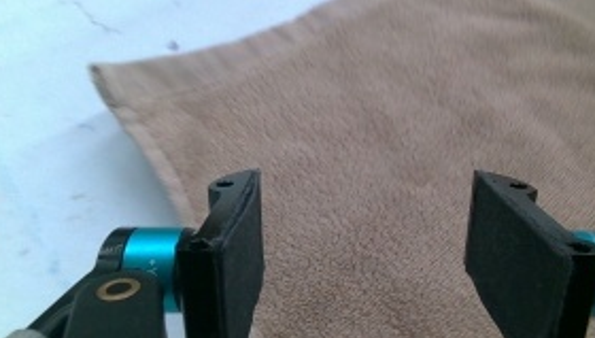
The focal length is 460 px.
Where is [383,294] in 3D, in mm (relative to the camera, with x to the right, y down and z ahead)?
(30, 44, 157)

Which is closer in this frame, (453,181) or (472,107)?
(453,181)

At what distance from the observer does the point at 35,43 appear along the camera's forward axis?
0.227 metres

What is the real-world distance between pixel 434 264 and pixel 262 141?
8.5 cm

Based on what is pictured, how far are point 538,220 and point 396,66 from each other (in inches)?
6.21

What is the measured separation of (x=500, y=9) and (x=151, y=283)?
255 millimetres

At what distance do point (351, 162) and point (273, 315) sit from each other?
7.1cm

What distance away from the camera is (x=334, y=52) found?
230mm

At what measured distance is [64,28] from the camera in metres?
0.234

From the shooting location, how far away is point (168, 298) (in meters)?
0.078

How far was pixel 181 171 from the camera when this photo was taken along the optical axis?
0.185m

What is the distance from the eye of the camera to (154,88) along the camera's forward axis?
0.694ft

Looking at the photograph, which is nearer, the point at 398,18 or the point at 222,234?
the point at 222,234

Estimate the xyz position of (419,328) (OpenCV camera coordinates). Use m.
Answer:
(0.041, 0.053, 0.150)

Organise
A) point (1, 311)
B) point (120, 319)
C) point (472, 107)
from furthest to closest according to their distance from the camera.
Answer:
1. point (472, 107)
2. point (1, 311)
3. point (120, 319)

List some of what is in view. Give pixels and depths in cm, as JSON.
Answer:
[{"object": "towel", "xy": [466, 122], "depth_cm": 20.5}]

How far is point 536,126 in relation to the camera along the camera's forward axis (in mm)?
206

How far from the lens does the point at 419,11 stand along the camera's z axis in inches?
9.97
